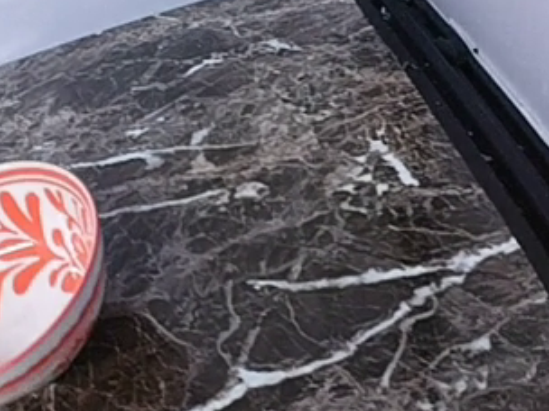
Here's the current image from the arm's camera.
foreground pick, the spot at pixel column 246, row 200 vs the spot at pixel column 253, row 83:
the spot at pixel column 246, row 200
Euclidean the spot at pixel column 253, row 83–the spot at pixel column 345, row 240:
13.7 cm
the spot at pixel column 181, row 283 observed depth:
27.4 cm
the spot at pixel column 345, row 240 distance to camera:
27.4 cm
